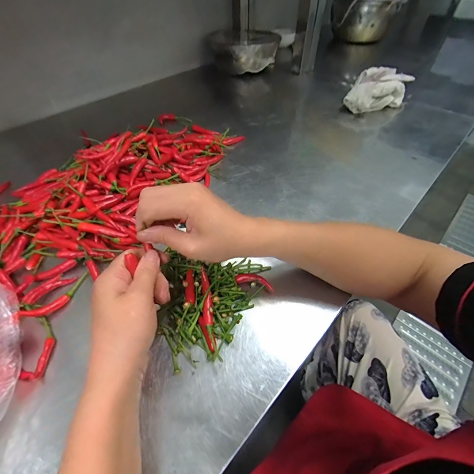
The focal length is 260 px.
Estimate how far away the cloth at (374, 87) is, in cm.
68.3
